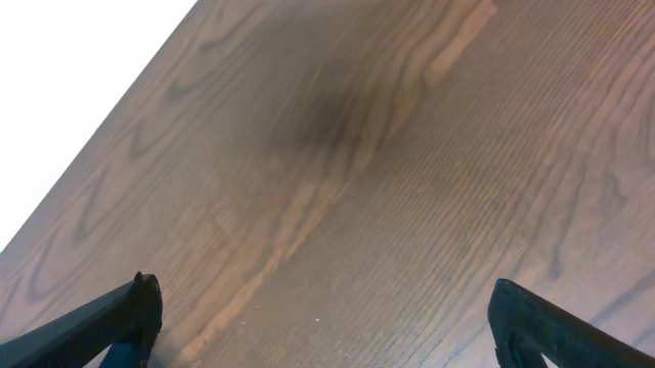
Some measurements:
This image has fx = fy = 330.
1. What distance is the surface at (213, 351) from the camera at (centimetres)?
The depth is 33.9 centimetres.
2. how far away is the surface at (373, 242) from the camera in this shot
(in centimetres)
About 30.8 centimetres.
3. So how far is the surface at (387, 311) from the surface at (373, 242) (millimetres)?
They're about 61 millimetres apart.
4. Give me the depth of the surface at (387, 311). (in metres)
About 0.291 metres from the camera.
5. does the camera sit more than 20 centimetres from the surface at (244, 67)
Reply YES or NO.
YES.
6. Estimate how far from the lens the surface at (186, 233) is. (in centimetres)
The camera is 38.2 centimetres from the surface at (186, 233).
